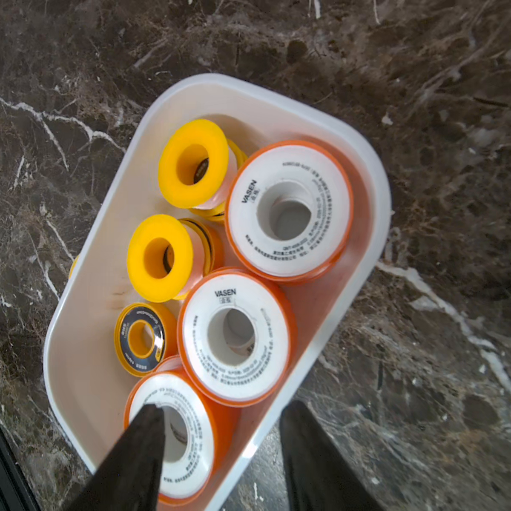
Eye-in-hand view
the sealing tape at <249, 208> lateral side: right
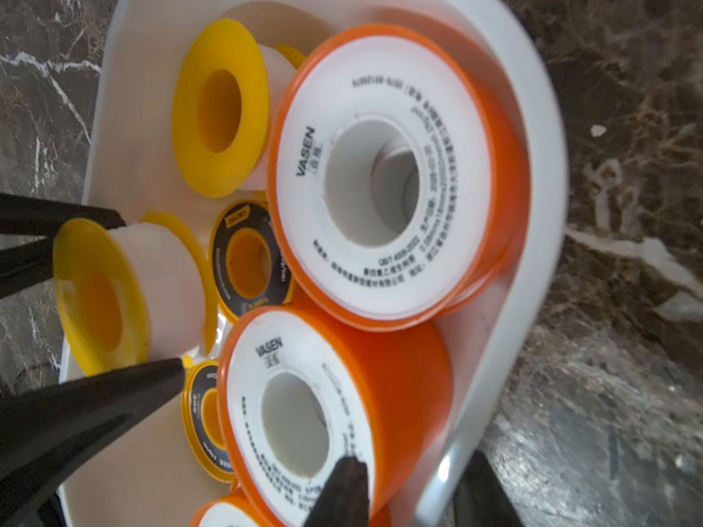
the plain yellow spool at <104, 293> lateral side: left
